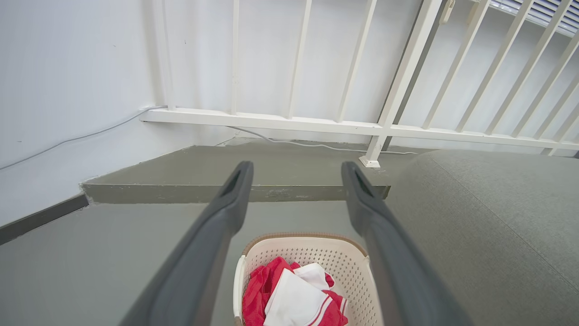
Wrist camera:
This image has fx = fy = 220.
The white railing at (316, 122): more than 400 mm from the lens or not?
yes
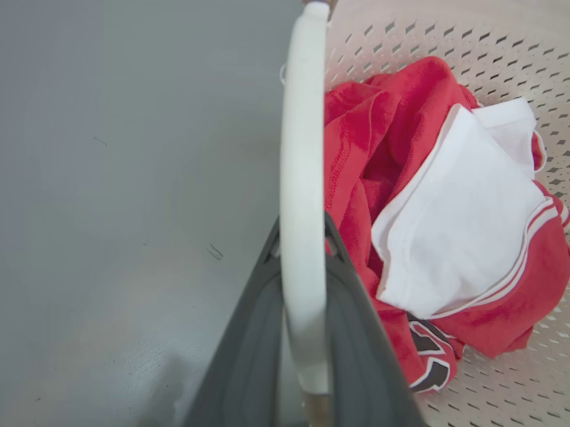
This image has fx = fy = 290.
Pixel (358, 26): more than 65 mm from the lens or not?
yes
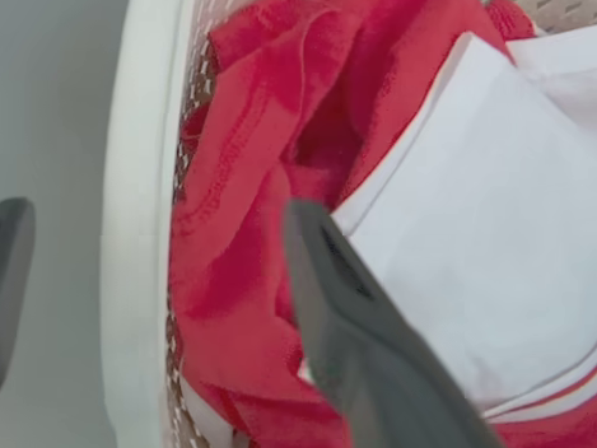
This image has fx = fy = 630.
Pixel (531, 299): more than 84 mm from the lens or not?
yes
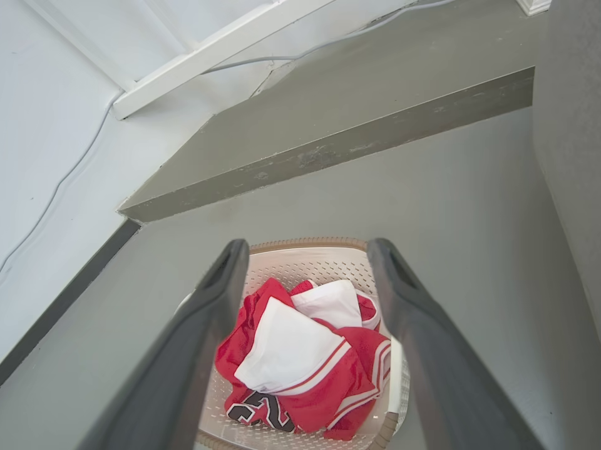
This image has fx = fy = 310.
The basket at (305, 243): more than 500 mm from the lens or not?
no
